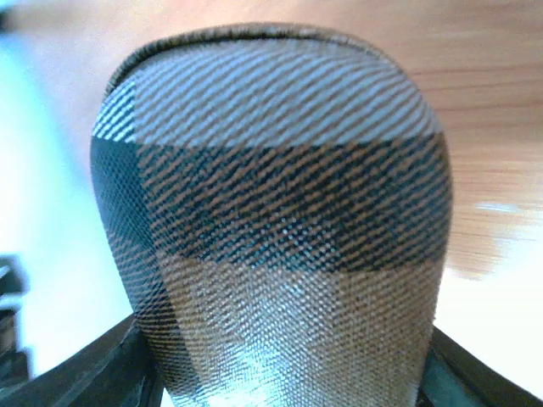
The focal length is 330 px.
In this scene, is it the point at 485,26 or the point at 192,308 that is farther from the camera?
the point at 485,26

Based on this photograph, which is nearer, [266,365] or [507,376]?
[266,365]

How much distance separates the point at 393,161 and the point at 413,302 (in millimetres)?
26

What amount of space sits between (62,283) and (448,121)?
723 millimetres

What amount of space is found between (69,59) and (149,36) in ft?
0.677

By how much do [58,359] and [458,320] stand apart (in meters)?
0.756

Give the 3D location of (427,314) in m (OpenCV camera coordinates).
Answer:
(0.029, 0.021, 0.061)

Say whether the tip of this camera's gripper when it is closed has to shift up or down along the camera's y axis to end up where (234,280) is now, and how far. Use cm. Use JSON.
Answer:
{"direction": "up", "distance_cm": 1.9}

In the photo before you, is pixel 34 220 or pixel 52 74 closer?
pixel 52 74

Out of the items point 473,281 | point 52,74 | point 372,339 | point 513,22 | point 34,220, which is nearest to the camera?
point 372,339

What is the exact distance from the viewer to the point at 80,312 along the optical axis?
658 mm

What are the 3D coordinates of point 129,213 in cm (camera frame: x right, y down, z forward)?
(-2.4, 0.2, 5.7)

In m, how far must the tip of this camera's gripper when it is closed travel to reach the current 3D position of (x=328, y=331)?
0.040

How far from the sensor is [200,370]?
6.8 centimetres

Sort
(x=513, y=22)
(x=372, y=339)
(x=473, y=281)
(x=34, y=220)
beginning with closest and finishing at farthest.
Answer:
(x=372, y=339) → (x=513, y=22) → (x=473, y=281) → (x=34, y=220)

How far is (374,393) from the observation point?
0.215ft

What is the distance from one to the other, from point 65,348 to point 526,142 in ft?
2.604

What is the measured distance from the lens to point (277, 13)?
140 millimetres

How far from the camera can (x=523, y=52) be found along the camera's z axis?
8.8cm

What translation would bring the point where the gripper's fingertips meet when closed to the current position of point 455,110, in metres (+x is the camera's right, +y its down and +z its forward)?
(0.058, -0.062, 0.010)

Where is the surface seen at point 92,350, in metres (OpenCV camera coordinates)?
(-0.035, 0.030, 0.065)

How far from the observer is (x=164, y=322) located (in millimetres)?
65

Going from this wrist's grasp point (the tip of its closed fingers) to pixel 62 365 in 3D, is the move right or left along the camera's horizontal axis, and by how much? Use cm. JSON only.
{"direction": "left", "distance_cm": 4.0}

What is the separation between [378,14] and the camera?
0.110 meters

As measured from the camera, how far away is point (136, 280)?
0.208 ft

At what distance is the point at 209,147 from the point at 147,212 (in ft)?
0.052

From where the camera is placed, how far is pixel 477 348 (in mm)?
139
